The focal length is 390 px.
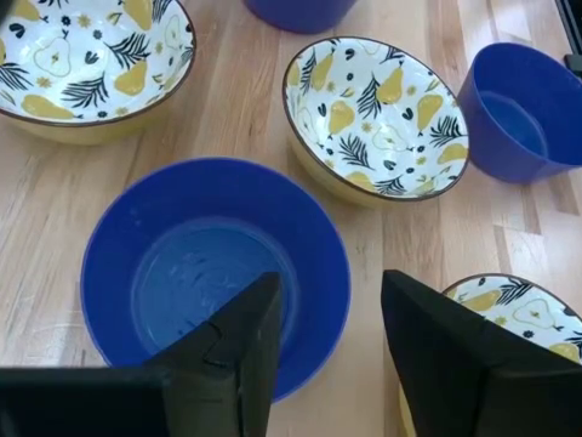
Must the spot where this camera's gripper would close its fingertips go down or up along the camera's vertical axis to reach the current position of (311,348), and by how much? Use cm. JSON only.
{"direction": "down", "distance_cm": 4.4}

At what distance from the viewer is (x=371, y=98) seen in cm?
27.9

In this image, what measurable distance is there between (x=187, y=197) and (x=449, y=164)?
0.516ft

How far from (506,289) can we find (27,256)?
0.823ft

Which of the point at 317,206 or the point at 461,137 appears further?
the point at 461,137

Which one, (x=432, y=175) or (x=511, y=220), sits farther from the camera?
(x=511, y=220)

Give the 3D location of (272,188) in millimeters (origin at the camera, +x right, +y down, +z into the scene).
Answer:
(-10, -16, 210)

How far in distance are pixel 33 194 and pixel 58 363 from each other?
0.306 feet

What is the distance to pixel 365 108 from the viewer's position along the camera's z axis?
0.281 metres

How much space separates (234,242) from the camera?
230mm

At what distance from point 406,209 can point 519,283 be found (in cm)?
9.1

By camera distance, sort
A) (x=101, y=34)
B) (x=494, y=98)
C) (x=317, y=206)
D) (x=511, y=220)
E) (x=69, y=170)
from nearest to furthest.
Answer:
(x=317, y=206) < (x=69, y=170) < (x=101, y=34) < (x=511, y=220) < (x=494, y=98)

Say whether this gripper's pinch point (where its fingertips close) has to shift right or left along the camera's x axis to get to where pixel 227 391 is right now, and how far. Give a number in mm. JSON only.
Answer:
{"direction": "left", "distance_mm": 21}

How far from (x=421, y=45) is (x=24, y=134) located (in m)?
0.327

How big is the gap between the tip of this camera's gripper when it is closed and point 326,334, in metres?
0.086

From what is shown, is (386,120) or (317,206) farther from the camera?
(386,120)

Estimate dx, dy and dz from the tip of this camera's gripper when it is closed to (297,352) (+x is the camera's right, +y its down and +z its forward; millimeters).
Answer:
(-9, 47, 88)

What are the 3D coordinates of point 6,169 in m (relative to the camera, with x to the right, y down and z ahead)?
(-0.158, -0.027, 0.220)

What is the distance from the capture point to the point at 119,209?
182 mm

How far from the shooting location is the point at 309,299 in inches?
8.40

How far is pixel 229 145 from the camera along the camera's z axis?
263 millimetres

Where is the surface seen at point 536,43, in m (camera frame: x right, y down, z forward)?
(0.267, -0.190, 0.417)

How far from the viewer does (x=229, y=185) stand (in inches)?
8.35

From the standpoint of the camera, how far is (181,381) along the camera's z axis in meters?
0.037

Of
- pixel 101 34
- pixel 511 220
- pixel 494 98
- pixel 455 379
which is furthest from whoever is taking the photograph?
pixel 494 98

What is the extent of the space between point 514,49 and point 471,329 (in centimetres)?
33.4

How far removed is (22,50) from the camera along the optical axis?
9.11 inches
